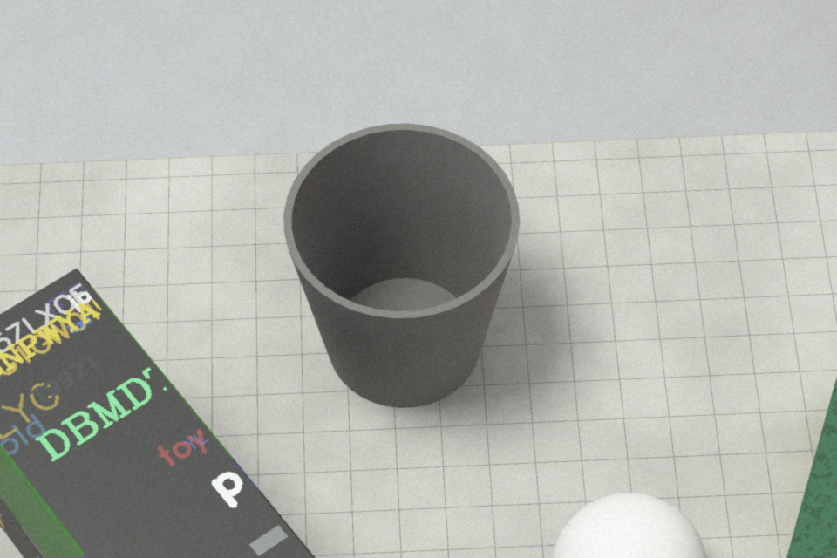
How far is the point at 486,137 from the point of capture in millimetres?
2045

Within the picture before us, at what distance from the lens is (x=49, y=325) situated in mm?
864

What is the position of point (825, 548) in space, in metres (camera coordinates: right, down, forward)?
(0.148, 0.098, 0.899)

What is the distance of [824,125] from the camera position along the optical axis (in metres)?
2.049

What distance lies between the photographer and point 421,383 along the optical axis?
0.940m

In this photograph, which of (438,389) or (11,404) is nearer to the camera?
(11,404)

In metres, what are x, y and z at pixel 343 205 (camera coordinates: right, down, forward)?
(-0.029, -0.028, 0.947)

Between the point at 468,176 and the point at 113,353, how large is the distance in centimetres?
16.0

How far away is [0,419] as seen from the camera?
0.843m

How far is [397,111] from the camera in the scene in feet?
6.760

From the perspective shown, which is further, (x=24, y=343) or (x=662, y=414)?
(x=662, y=414)

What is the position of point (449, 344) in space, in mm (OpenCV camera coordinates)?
(11, 24, 915)

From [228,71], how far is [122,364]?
124.7 cm

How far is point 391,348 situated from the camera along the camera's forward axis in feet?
2.979

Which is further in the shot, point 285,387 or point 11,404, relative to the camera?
point 285,387

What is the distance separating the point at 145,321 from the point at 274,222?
6.9cm

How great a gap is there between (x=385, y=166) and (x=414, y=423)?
0.329ft

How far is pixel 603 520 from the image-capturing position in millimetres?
874

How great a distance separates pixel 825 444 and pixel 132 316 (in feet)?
0.909

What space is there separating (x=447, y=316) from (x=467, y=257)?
7.7 cm

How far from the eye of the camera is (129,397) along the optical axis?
2.782 feet
